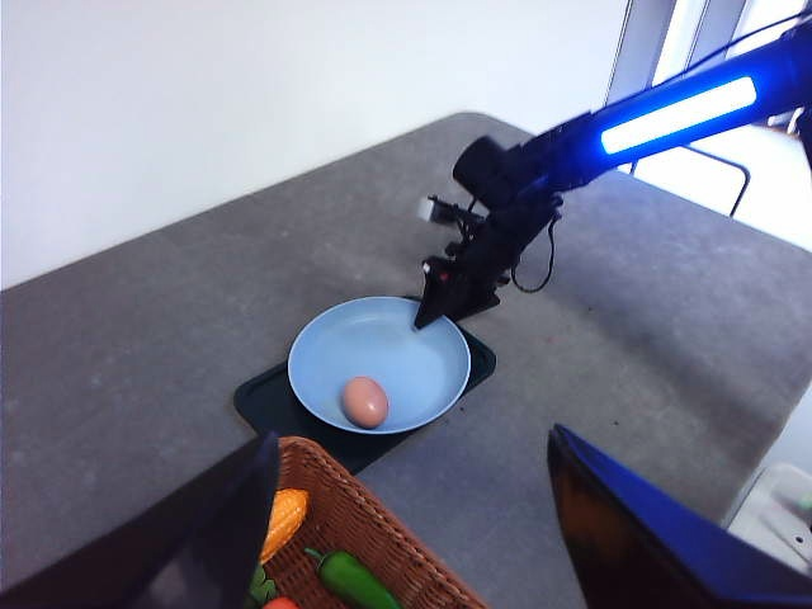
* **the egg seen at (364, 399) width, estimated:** 4.6 cm.
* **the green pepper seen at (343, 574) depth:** 44.8 cm.
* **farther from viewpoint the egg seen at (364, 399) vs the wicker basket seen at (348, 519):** The egg.
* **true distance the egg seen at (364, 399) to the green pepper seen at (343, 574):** 18.2 cm.
